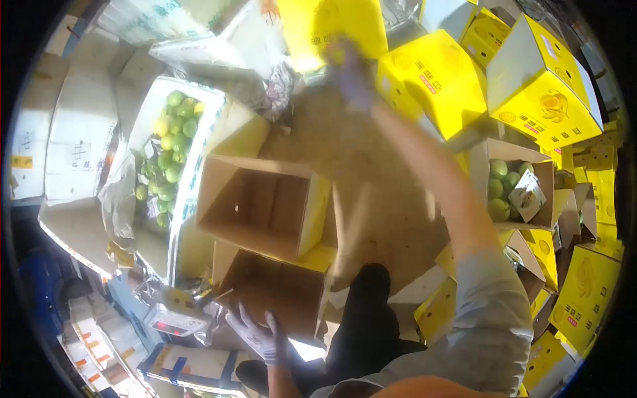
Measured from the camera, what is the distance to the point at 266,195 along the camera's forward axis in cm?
66.3

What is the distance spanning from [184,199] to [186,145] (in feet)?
0.672

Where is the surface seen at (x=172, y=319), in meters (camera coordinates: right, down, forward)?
(-0.350, 0.296, 0.320)

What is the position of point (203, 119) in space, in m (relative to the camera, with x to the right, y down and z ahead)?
(-0.274, -0.179, 0.400)

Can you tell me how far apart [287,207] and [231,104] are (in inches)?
14.80

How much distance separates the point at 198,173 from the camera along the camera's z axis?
42.7 centimetres

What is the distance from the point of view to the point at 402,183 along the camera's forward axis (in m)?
0.610

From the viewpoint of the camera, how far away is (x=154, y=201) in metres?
0.534

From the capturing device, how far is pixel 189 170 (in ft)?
1.345

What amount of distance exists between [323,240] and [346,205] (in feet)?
0.430

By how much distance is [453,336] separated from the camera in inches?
5.31

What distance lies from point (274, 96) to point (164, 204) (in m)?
0.525

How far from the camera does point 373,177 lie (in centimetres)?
62.0

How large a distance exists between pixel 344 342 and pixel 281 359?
156 mm

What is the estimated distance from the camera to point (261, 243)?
0.674 metres

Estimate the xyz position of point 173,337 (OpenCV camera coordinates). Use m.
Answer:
(-0.727, 0.707, 0.621)

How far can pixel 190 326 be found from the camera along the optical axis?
35.8cm
